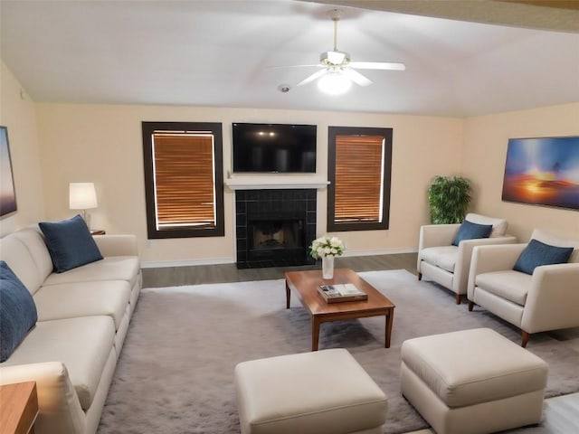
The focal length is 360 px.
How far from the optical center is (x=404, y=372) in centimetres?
237

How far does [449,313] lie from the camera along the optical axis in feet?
12.3

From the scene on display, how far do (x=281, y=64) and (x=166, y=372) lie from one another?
10.7ft

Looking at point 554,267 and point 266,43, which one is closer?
point 554,267

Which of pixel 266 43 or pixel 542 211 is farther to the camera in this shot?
pixel 542 211

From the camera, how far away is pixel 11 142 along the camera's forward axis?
382 centimetres

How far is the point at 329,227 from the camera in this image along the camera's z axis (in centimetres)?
578

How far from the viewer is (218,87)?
450cm

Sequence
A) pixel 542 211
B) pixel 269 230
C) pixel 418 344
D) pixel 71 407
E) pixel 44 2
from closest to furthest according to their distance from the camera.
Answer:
pixel 71 407, pixel 418 344, pixel 44 2, pixel 542 211, pixel 269 230

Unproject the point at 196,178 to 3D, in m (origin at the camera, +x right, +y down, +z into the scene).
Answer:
(-1.34, -0.56, 5.21)

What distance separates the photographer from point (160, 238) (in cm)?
523

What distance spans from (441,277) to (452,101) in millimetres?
2661

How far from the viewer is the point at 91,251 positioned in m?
3.72

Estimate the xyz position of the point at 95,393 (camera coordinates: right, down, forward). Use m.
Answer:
(-1.09, 0.99, 2.03)

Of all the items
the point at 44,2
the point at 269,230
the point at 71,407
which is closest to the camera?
the point at 71,407

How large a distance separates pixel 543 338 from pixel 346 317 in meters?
1.85

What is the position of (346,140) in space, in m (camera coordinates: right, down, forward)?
(0.90, -1.20, 5.68)

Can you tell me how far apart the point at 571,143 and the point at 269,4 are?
3.68m

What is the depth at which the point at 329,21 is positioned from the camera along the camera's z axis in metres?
3.23

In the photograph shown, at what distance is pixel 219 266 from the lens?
5.35 metres

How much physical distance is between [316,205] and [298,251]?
2.53ft

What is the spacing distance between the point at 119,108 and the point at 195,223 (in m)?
1.86

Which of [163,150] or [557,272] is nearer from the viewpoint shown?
[557,272]
